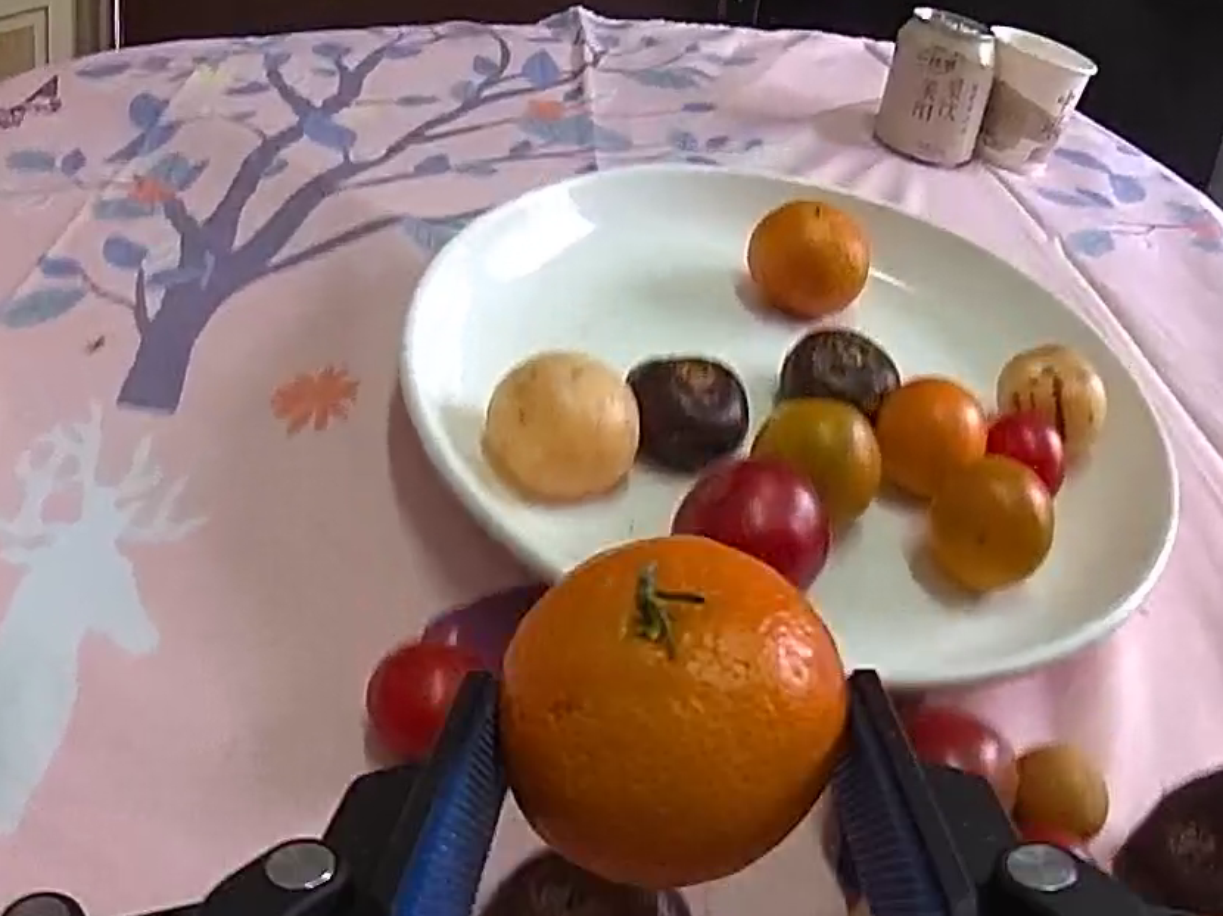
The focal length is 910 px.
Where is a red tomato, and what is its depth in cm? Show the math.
Pixel: (752, 516)
Edges: (695, 485), (829, 542)
Apparent size = √((829 - 695)² + (542 - 485)²) = 146 px
Real size ≈ 3.6 cm
Distance from the camera = focal length · real size / apparent size = 910 · 3.6 / 146 = 22.4 cm
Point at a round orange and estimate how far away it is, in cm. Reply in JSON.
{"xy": [675, 707], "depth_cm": 9.8}
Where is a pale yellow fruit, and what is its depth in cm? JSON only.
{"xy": [560, 427], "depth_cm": 24.2}
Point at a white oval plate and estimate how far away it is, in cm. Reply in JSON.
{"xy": [624, 240], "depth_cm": 35.2}
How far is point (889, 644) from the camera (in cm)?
23.6
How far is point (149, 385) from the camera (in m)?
0.279
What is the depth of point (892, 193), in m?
0.480
